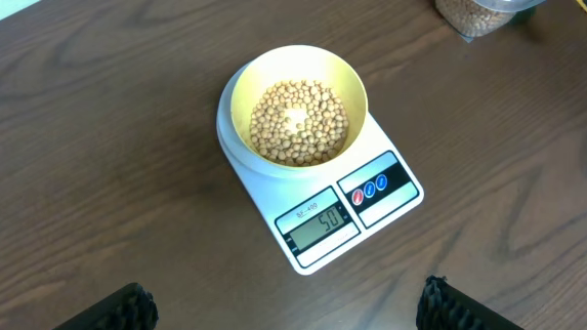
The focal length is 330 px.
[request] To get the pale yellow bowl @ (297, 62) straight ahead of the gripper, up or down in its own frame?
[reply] Up
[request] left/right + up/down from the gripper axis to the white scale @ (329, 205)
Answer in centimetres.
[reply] Right 4.2 centimetres and down 8.9 centimetres
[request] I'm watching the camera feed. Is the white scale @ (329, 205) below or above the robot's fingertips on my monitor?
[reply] Above
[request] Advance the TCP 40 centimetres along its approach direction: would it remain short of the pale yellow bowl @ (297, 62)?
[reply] No
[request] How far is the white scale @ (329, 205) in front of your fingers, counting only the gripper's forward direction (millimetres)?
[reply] 214 millimetres
